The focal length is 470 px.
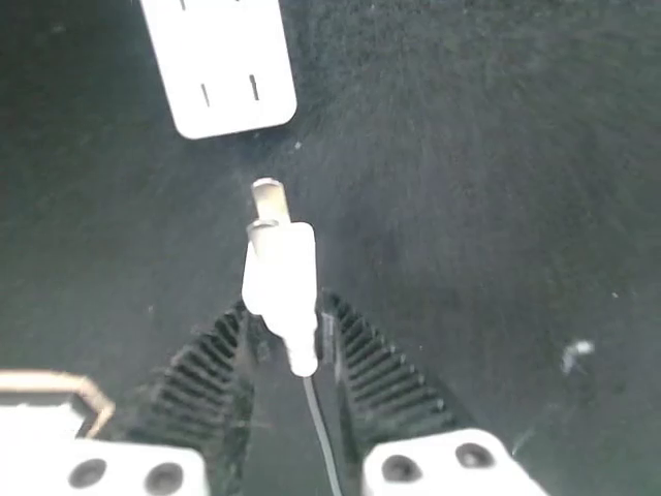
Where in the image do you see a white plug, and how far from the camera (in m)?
(278, 254), 0.108 m

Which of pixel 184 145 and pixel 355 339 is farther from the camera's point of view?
pixel 184 145

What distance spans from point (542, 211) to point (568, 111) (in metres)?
0.031

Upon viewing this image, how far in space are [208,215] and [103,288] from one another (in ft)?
0.144

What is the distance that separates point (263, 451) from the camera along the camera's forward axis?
7.23 inches

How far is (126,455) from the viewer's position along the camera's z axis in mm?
72

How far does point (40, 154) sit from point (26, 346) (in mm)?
70

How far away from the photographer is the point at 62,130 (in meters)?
0.135

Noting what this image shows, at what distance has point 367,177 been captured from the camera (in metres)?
0.145

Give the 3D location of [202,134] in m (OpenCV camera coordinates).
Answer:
(-0.033, -0.029, 0.128)

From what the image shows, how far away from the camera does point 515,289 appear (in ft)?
0.534

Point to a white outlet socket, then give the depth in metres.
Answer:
(219, 61), 0.121 metres

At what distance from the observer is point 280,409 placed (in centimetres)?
17.7

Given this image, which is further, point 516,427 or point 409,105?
point 516,427

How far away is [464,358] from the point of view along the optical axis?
0.173 metres

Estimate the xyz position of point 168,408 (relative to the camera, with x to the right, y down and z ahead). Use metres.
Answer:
(-0.028, 0.030, 0.086)

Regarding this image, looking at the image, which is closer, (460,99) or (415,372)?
(415,372)

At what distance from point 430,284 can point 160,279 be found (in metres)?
0.090

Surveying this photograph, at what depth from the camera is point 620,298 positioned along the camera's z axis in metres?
0.167
